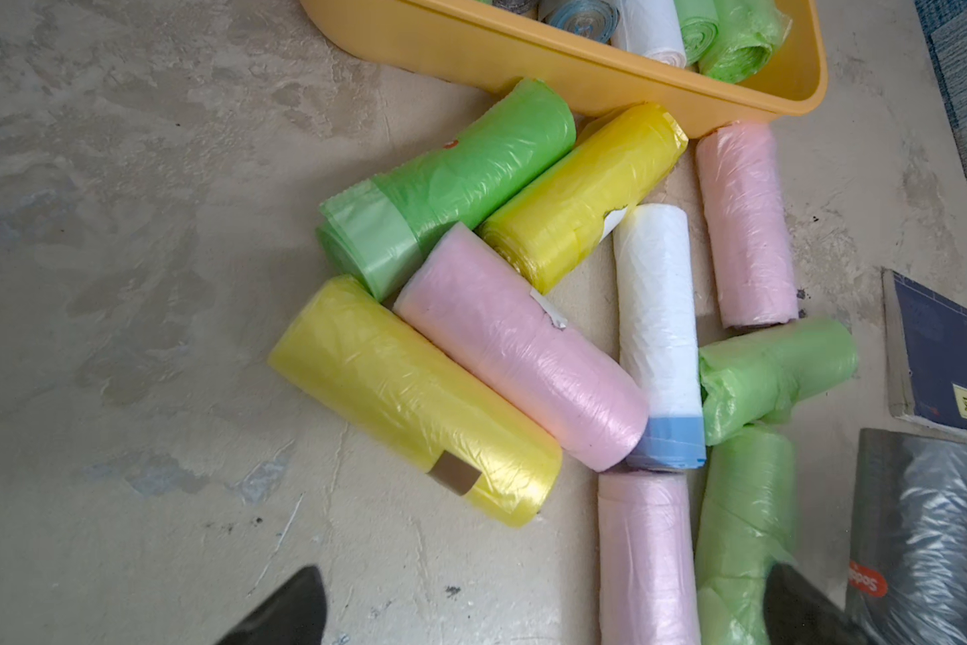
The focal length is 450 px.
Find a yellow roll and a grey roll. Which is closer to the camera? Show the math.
Yellow roll: pixel (351, 355), depth ≈ 17.7 cm
Grey roll: pixel (914, 522), depth ≈ 20.0 cm
Depths: 17.7 < 20.0
Closer: yellow roll
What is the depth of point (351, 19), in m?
0.210
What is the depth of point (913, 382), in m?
0.387
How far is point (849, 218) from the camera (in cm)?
41.8
